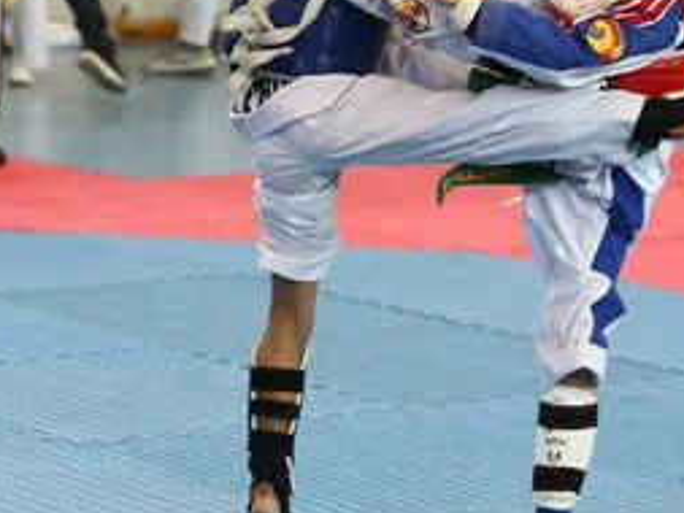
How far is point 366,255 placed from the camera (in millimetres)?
8650

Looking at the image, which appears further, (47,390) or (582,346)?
(47,390)

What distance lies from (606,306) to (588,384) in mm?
154

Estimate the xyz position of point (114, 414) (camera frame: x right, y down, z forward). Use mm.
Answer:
(-551, 384, 6360)

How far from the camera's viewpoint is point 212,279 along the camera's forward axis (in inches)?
321

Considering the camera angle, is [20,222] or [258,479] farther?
[20,222]

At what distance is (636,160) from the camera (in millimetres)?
4941

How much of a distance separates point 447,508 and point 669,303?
2.55 meters

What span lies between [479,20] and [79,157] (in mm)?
5951

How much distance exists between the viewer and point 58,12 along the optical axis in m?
14.2

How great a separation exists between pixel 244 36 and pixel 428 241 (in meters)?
3.91

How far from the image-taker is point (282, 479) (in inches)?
206

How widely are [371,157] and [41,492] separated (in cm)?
116

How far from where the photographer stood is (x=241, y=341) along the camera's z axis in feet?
23.8

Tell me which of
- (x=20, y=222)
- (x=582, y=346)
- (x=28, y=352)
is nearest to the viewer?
(x=582, y=346)

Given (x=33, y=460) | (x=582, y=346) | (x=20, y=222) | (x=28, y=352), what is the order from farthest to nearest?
(x=20, y=222), (x=28, y=352), (x=33, y=460), (x=582, y=346)

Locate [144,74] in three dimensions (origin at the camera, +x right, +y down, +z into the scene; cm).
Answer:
(-99, -92, 1307)

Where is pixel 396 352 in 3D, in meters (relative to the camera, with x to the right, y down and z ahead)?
(0.15, 0.26, 7.15)

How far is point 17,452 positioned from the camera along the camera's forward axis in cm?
597

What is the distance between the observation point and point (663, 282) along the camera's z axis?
27.2 ft

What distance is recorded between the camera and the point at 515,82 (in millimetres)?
4846

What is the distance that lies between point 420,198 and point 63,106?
269 centimetres
